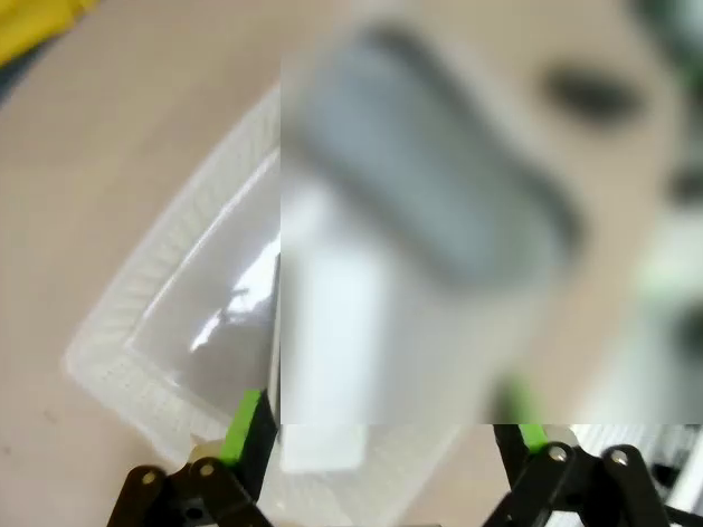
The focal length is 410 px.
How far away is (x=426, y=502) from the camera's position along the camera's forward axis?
30.0 centimetres

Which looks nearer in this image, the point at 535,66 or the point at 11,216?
the point at 11,216

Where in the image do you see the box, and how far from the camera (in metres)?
(330, 355), 0.281 metres

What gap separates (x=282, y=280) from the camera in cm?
27.4

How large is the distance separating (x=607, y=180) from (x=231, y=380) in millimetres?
421

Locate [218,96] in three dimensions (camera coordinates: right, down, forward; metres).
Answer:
(-0.096, -0.121, 0.266)

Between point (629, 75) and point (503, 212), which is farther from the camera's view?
point (629, 75)

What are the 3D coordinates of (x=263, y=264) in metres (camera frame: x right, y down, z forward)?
(-0.060, 0.000, 0.271)

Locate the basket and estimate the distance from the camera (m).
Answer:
[162, 312], 0.249 m

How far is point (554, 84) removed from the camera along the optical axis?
362 mm

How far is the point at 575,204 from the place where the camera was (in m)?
0.360

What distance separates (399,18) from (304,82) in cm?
11.3

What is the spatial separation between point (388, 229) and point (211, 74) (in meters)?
0.176

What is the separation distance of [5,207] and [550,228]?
1.502 ft

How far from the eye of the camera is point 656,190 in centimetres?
41.6

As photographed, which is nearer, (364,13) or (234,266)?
(234,266)

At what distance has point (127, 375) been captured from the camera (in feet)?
0.684

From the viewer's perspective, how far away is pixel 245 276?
26.7 cm

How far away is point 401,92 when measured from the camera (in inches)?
12.08
